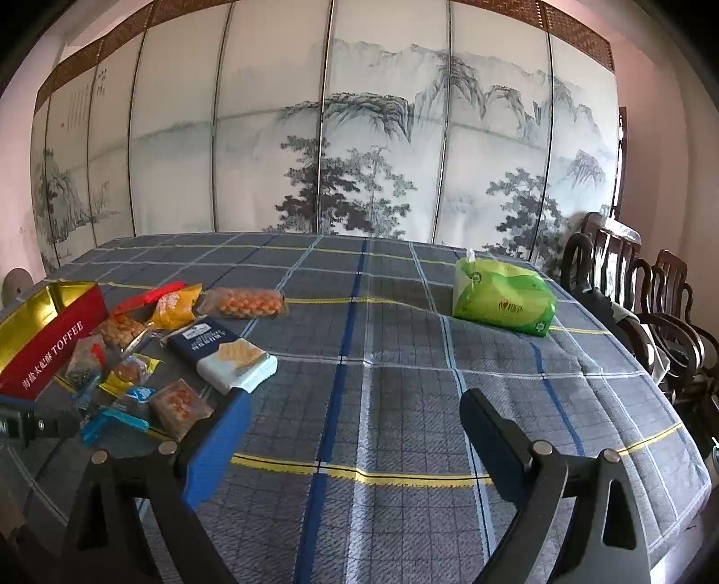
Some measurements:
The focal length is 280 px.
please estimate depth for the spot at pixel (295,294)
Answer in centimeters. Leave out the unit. 35.4
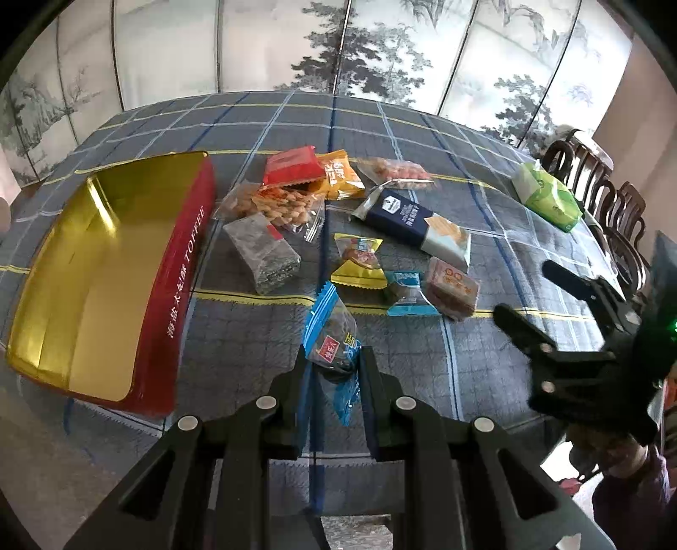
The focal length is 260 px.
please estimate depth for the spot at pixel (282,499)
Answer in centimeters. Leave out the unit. 11.4
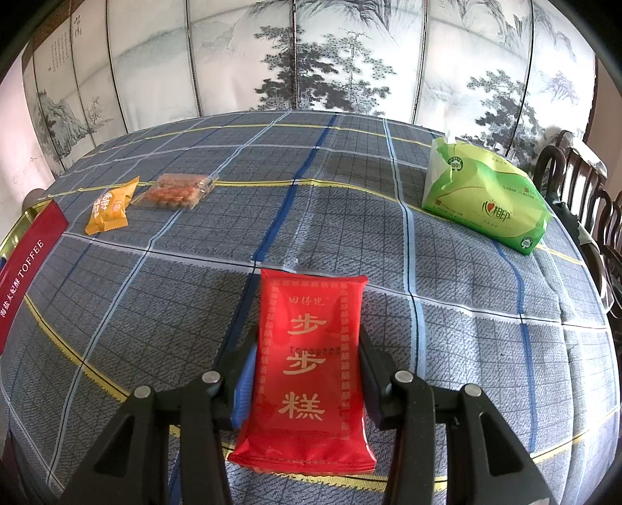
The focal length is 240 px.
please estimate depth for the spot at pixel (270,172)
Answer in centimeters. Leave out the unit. 24.5
